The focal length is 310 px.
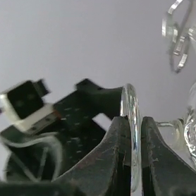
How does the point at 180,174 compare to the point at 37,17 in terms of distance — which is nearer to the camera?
the point at 180,174

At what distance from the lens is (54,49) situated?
2.486 feet

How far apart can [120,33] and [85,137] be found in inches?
16.44

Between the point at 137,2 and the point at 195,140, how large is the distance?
618 millimetres

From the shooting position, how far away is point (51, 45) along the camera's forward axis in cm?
75.8

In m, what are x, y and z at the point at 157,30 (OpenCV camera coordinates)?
(0.144, -0.162, 0.716)

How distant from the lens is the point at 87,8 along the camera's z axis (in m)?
0.74

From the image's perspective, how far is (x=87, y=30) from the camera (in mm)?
742

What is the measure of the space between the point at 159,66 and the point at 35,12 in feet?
1.07

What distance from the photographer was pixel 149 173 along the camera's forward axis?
0.08 metres

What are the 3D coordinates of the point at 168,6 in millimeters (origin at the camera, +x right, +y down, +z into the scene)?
(169, -221, 707)

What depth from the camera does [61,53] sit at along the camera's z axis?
2.481 feet

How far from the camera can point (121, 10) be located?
72.5 cm

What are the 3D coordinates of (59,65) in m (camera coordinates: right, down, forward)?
(-0.090, -0.079, 0.759)

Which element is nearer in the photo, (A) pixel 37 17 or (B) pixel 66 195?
(B) pixel 66 195

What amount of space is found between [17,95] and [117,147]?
1.079 ft

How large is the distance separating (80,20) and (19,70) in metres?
0.19

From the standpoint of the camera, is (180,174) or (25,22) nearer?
(180,174)

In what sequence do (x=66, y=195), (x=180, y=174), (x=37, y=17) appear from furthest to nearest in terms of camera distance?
(x=37, y=17) → (x=180, y=174) → (x=66, y=195)

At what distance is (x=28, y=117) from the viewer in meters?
0.40

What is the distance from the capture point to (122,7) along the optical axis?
2.376 feet

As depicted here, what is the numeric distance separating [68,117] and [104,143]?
28.2 cm

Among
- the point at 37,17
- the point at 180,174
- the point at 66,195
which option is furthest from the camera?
the point at 37,17
